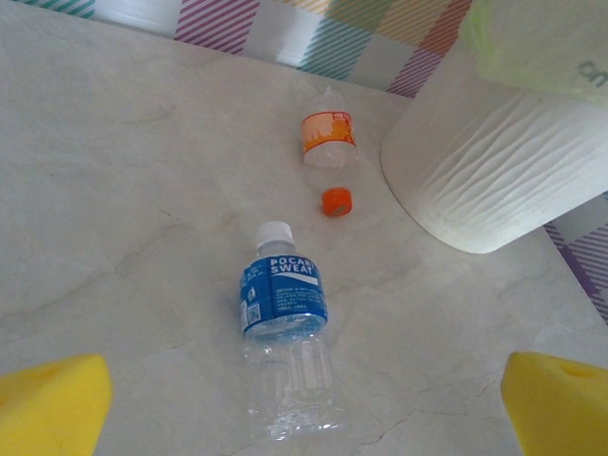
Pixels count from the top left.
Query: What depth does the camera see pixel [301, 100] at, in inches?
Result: 20.4 inches
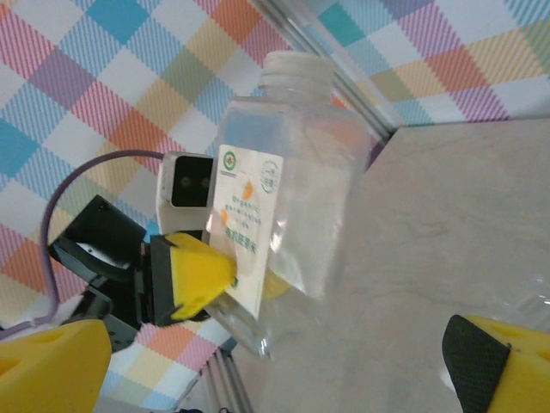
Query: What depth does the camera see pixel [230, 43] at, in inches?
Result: 29.7 inches
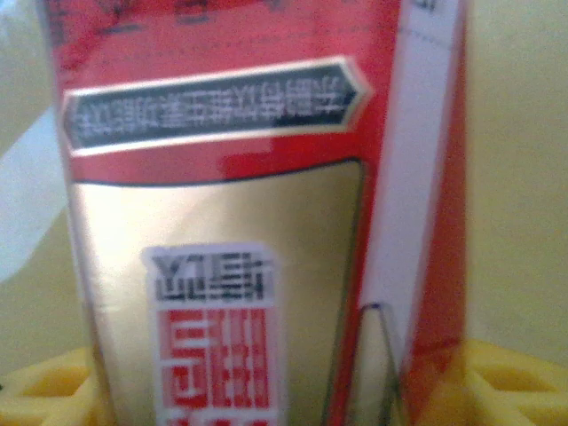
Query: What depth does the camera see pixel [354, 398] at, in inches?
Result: 2.4 inches
